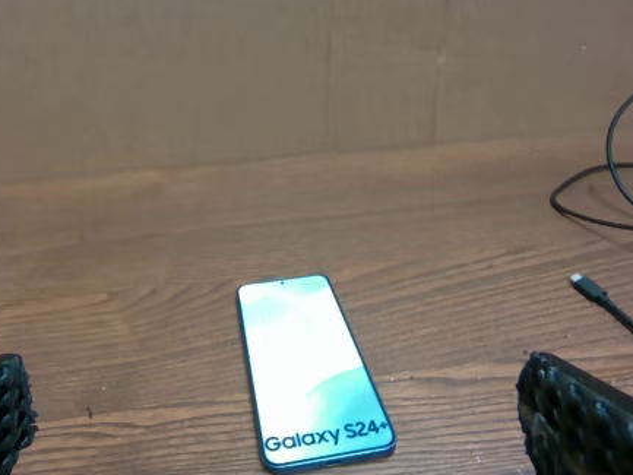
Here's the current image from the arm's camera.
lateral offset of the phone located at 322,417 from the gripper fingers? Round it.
Right 4 cm.
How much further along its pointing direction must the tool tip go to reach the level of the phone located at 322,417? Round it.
12 cm.
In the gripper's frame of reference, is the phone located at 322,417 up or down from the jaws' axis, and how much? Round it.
Down 16 cm.
